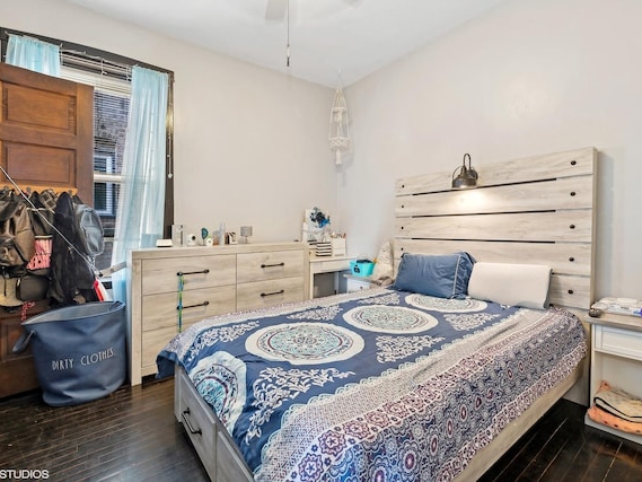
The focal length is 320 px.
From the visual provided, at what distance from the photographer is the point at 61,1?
7.85 ft

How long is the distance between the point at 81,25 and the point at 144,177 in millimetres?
1233

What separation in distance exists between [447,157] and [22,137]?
330 cm

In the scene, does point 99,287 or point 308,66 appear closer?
point 99,287

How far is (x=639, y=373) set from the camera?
6.37ft

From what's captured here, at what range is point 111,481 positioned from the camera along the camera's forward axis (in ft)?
4.73

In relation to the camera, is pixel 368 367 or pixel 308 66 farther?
pixel 308 66

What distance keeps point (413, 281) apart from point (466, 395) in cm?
145

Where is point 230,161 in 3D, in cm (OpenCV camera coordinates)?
(-93, -81, 325)

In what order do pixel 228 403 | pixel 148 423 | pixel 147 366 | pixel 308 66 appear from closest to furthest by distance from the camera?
pixel 228 403 → pixel 148 423 → pixel 147 366 → pixel 308 66

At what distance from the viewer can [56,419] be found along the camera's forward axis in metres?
1.90

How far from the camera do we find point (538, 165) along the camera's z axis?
2.27 meters

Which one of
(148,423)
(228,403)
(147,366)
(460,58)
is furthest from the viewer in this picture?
(460,58)

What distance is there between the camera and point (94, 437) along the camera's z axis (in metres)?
1.74

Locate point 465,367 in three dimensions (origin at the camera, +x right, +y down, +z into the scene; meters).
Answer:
(0.58, 0.51, 1.28)

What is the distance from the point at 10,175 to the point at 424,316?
2879 mm

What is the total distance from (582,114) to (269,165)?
2.73m

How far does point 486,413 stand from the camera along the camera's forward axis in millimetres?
1268

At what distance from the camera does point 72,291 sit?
2.19m

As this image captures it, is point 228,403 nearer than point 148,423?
Yes

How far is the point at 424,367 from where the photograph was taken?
49.9 inches

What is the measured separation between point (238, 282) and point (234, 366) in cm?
157

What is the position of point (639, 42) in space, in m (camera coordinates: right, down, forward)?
(1.96, -1.22, 1.96)
